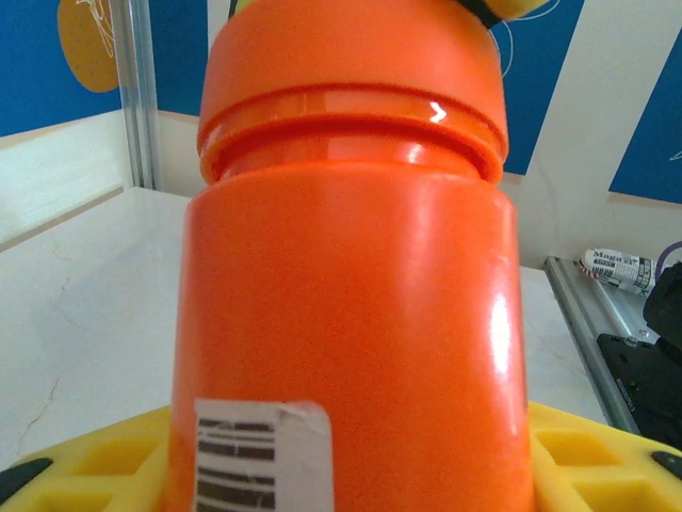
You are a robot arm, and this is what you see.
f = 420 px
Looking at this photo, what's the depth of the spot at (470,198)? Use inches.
2.2 inches

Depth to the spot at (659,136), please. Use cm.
58.4 centimetres

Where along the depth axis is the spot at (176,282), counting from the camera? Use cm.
50.8 centimetres

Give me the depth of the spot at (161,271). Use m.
0.522 metres

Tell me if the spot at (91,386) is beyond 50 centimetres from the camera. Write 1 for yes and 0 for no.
0

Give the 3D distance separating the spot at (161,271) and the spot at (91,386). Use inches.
7.4 inches

